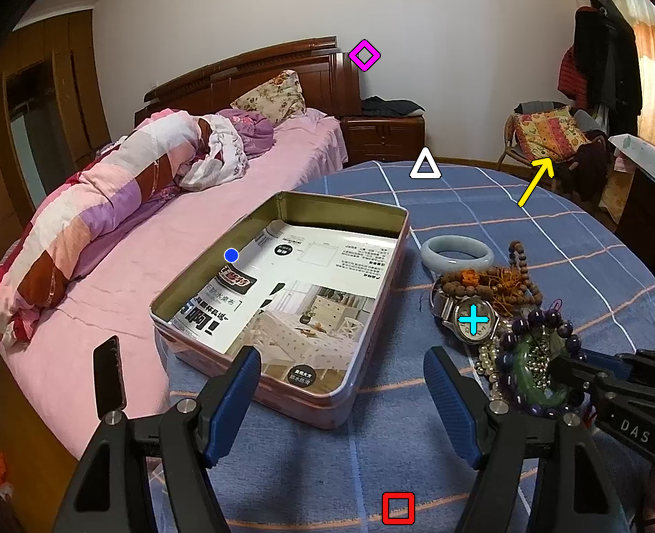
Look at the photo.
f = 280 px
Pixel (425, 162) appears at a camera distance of 17.6 inches.
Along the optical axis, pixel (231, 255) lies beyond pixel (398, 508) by 6.1 inches.
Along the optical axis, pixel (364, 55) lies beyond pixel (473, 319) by 54.1 inches.
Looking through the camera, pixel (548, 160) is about 38.4 inches away.
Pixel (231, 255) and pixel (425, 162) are 14.6 inches apart.
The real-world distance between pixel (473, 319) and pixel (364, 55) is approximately 81.9 inches.
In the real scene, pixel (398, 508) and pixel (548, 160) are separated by 60.2 inches, point to point.
